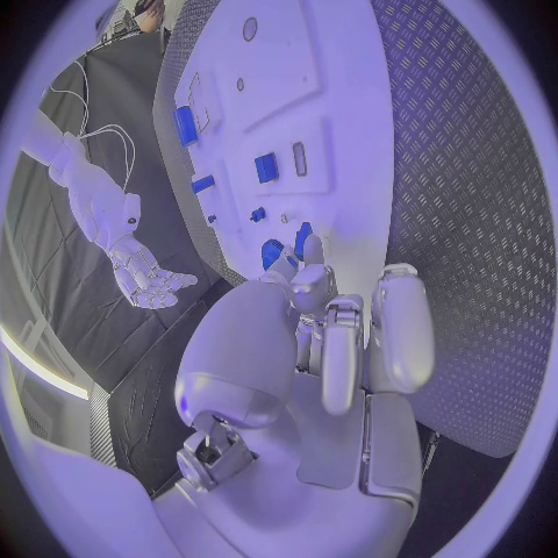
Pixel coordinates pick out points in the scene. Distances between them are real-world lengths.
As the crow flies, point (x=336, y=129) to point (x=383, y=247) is 0.086 m.
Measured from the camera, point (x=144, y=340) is 0.941 m away.
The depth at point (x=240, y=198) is 0.227 m.
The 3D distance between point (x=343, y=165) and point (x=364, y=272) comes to 0.082 m.
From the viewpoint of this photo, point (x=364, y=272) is 0.143 m away.
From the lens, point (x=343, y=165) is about 0.109 m away.
